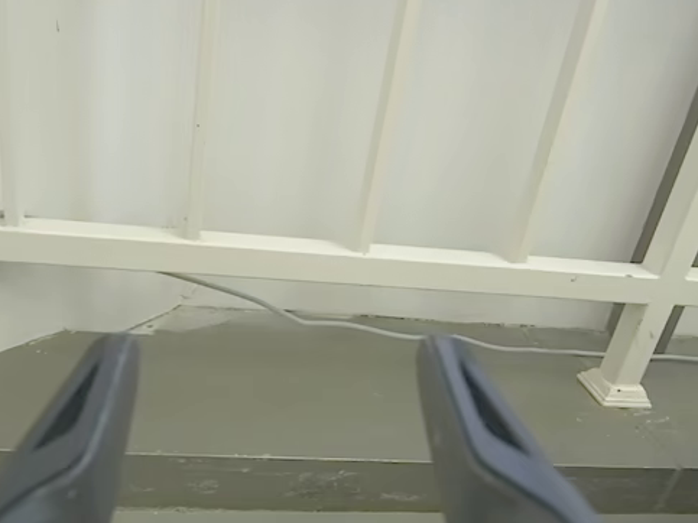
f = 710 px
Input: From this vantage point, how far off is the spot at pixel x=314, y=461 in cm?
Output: I'd say 71.7 cm.
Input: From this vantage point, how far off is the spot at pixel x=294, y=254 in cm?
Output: I'd say 75.2 cm.
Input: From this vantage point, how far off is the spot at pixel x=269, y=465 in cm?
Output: I'd say 70.7 cm.
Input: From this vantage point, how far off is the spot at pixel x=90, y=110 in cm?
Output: I'd say 77.8 cm.
